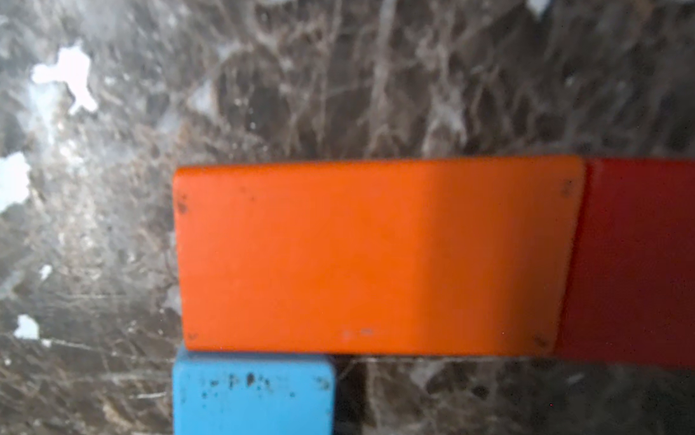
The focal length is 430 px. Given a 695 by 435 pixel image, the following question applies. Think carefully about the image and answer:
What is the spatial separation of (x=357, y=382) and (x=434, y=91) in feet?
0.173

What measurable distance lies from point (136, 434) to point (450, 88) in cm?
9.0

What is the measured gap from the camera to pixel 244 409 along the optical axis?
0.071 m

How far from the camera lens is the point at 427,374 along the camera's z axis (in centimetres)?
9.0

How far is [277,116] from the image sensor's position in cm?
7.9

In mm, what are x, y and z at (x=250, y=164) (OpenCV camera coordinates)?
(-18, -9, 79)

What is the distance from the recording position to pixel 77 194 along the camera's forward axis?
0.247ft

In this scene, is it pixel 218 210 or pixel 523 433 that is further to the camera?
pixel 523 433

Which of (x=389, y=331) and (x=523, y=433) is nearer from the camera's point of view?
(x=389, y=331)

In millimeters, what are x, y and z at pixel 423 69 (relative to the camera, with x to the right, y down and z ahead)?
(11, -23, 82)

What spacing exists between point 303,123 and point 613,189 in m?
0.047

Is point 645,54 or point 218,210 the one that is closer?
point 218,210

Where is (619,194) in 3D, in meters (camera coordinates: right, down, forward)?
(0.037, -0.002, 0.074)

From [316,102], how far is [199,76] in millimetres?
21

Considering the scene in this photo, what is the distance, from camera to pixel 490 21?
8.2 cm

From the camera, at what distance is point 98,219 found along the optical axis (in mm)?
76

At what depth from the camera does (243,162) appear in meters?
0.079

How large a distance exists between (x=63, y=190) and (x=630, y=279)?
9.7 centimetres

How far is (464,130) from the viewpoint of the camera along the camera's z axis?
84 mm

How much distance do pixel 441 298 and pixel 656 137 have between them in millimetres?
45

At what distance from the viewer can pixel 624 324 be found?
7.7cm
